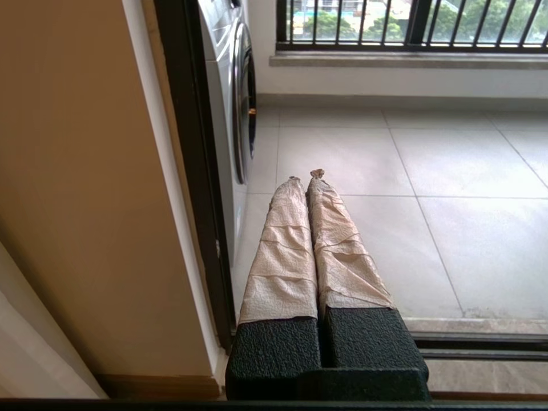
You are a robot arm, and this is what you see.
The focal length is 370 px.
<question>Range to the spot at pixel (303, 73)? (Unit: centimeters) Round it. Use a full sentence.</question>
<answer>The camera sees the spot at pixel (303, 73) at a depth of 217 centimeters.</answer>
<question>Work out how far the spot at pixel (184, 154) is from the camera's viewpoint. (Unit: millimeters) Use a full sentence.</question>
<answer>The range from the camera to the spot at pixel (184, 154) is 596 millimeters.</answer>
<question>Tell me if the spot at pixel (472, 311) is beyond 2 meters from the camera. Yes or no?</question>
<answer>no</answer>
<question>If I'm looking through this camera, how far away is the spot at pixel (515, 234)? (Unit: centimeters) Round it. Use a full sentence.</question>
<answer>The depth of the spot at pixel (515, 234) is 147 centimeters.</answer>
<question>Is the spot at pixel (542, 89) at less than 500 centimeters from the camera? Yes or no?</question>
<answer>yes</answer>
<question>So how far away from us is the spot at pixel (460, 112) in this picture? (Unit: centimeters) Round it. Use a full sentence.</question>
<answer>In this image, the depth of the spot at pixel (460, 112) is roughly 218 centimeters.</answer>
